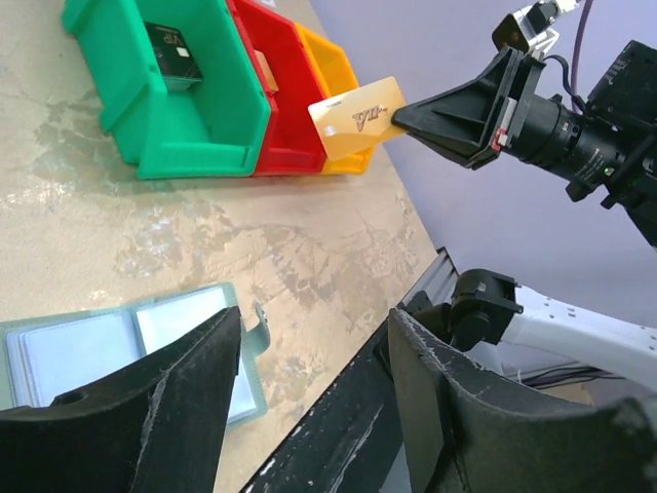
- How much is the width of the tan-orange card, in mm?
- 51 mm
